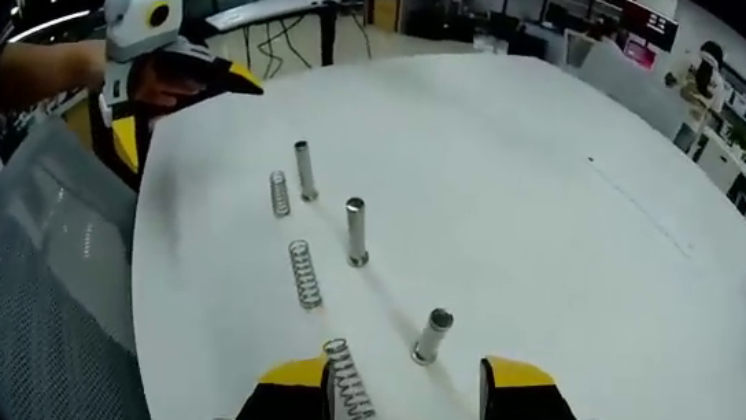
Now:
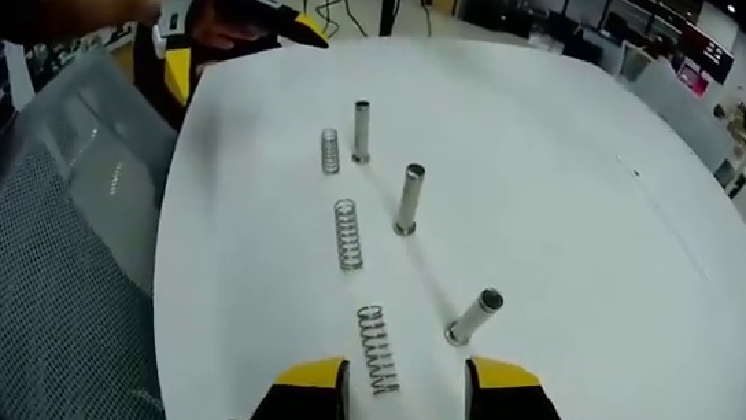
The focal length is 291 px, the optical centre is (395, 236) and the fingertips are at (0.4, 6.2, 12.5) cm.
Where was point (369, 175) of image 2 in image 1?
[319, 211]
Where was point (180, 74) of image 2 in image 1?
[128, 144]
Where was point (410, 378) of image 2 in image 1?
[383, 401]
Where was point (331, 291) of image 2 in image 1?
[295, 328]
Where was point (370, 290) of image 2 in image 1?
[332, 324]
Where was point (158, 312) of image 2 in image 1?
[143, 368]
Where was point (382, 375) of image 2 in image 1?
[356, 403]
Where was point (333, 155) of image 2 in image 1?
[283, 197]
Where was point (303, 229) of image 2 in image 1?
[263, 274]
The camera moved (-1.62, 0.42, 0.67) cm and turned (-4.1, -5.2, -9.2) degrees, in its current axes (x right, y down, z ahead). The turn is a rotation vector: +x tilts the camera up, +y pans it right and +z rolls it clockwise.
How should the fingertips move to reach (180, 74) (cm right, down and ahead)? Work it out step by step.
In image 1: (128, 144)
Lens distortion: too large to triangulate
Estimated depth ≈ 13.4 cm
Right of the camera ≈ -14.7 cm
Down from the camera ≈ -11.0 cm
From the fingertips = (right, down, depth) - fingertips = (-14.7, -11.0, 13.4) - (0.4, 6.2, 12.5) = (-15.1, -17.2, 0.9) cm
Between the fingers? no
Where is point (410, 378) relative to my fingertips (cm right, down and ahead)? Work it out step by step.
In image 1: (383, 401)
Lens distortion: too large to triangulate
Estimated depth ≈ 15.3 cm
Right of the camera ≈ 0.9 cm
Down from the camera ≈ 8.1 cm
From the fingertips = (right, down, depth) - fingertips = (0.9, 8.1, 15.3) - (0.4, 6.2, 12.5) = (0.5, 1.9, 2.8) cm
Between the fingers? no
